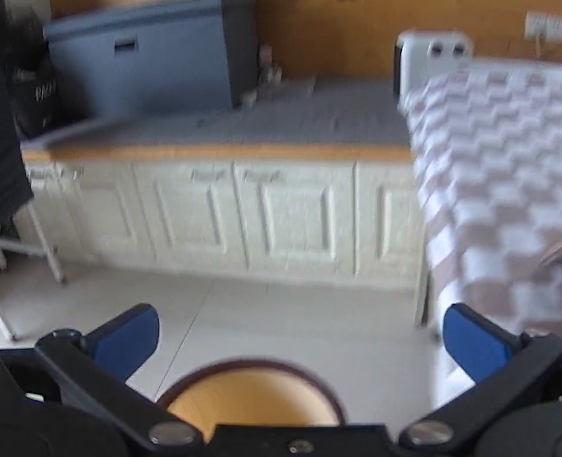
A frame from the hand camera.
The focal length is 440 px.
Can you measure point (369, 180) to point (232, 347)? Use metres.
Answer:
0.6
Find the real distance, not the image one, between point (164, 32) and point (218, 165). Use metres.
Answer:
0.5
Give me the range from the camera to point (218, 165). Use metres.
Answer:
1.3
